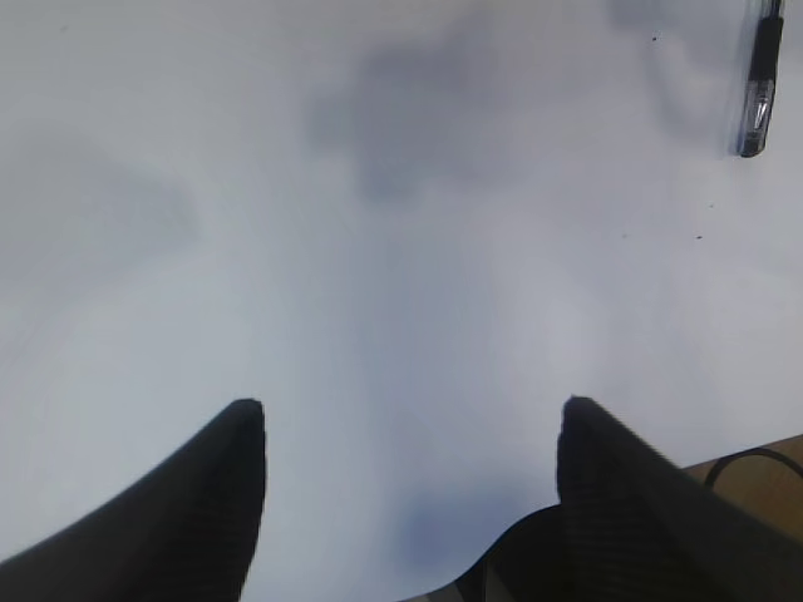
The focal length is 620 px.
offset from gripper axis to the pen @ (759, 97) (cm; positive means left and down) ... [-17, -5]
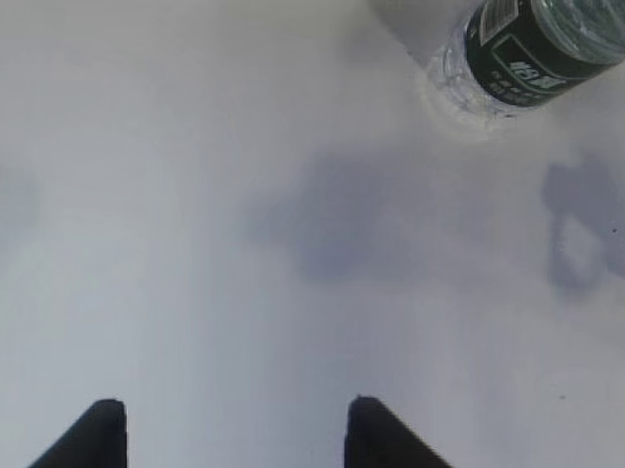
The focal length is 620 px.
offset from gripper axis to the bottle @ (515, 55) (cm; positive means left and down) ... [-12, -7]
